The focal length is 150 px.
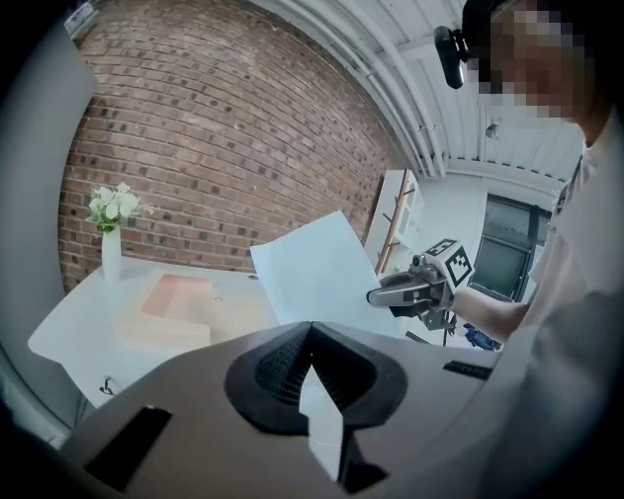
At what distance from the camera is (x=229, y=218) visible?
714mm

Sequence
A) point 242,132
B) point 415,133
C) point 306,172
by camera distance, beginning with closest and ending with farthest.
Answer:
point 242,132 → point 306,172 → point 415,133

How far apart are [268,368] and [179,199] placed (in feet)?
2.667

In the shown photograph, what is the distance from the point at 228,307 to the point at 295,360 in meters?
0.495

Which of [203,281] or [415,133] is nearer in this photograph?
[203,281]

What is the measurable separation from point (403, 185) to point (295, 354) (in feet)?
4.036

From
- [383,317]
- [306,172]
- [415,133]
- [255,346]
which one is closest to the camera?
[255,346]

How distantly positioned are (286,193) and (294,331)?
88.4 centimetres

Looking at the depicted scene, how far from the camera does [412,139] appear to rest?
1.455 metres

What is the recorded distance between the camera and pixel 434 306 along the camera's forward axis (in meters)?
0.200

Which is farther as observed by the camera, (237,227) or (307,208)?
(307,208)

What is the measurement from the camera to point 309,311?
0.816ft

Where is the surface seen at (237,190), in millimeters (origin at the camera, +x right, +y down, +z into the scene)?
(-382, -307, 695)

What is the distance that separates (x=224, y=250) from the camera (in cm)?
74.0

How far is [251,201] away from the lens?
758mm

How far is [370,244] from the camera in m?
1.398

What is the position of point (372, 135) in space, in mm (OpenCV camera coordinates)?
(589, -1112, 1196)

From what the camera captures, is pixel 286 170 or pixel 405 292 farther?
pixel 286 170

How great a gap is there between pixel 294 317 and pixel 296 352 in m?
0.169

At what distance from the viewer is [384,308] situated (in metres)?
0.243

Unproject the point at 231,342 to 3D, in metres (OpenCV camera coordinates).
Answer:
(-0.045, 0.053, 0.071)

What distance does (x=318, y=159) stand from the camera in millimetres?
932

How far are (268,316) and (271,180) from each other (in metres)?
0.702
